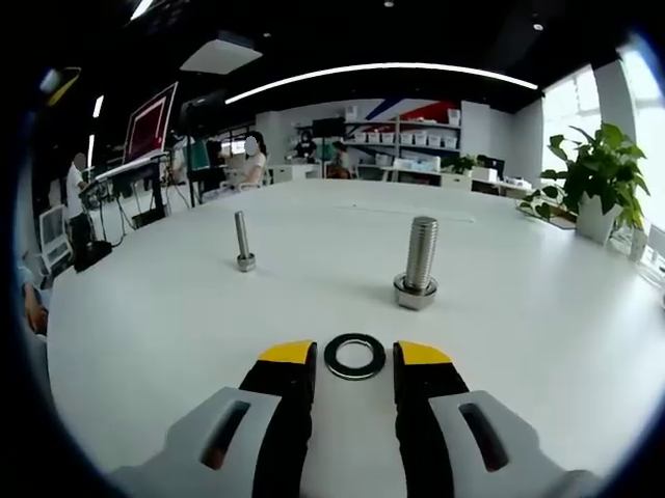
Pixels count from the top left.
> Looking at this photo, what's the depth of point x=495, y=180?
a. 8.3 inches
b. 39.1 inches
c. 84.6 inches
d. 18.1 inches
c. 84.6 inches
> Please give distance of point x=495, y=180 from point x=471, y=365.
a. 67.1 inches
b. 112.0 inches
b. 112.0 inches
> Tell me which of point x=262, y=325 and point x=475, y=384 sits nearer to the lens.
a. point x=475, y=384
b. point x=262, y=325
a. point x=475, y=384
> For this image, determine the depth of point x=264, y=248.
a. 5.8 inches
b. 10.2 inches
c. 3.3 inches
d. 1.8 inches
b. 10.2 inches
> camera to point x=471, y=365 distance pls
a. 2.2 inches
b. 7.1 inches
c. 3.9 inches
c. 3.9 inches
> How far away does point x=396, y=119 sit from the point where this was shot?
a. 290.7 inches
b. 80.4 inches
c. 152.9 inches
c. 152.9 inches
